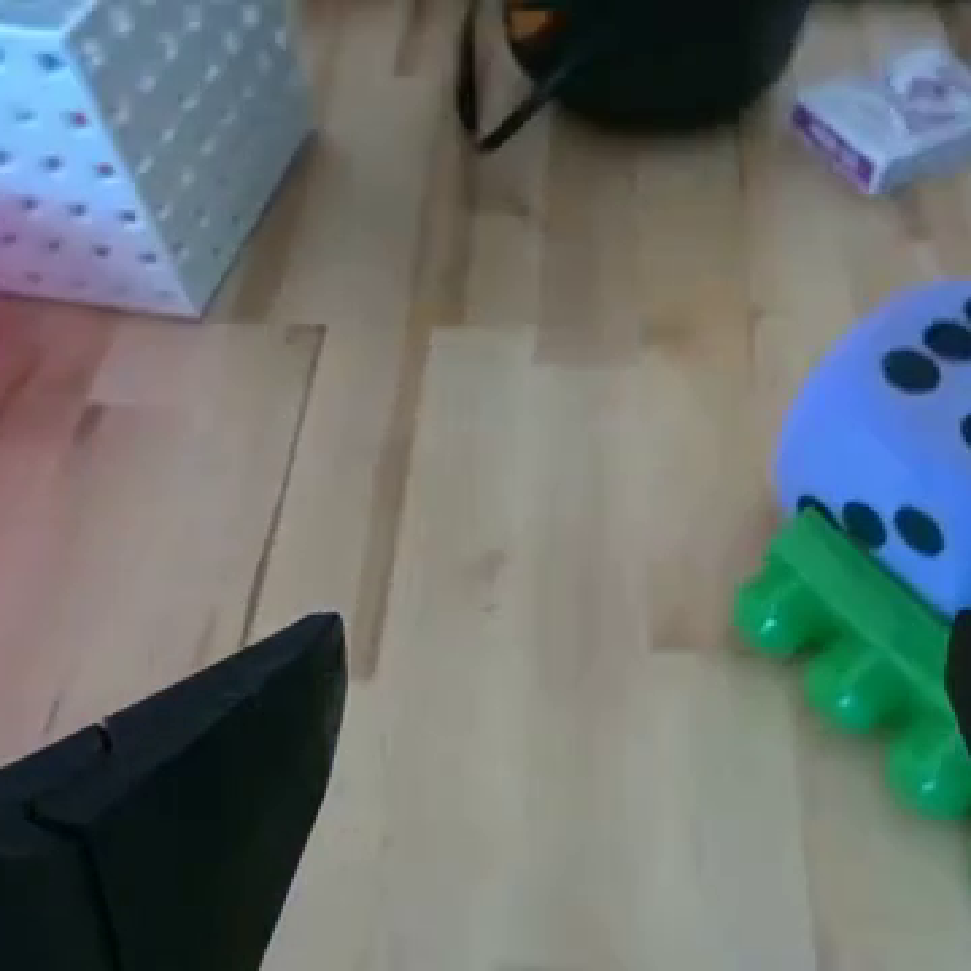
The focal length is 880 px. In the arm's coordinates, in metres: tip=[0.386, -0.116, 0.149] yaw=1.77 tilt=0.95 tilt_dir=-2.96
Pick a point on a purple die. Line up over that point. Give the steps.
Purple die: at (964, 430)
Where the gripper would land: (595, 893)
Error right in the picture ≈ 0.098 m
Error up in the picture ≈ 0.103 m
Picture right, in the arm's axes = (cos(yaw), sin(yaw)) = (cos(1.77), sin(1.77)) = (-0.198, 0.980)
Picture up, in the arm's axes = (-sin(yaw), cos(yaw)) = (-0.980, -0.198)
Move = error right · picture right + error up · picture up = 0.098 · (-0.198, 0.980) + 0.103 · (-0.980, -0.198) = (-0.120, 0.076) m
Target = tip + move = (0.386, -0.116) + (-0.120, 0.076) = (0.266, -0.040) m
Distance to move = √((-0.120)² + 0.076²) = 0.142 m
Lined up before the move (within 0.02 m)? 0.142 ≥ 0.02, so no
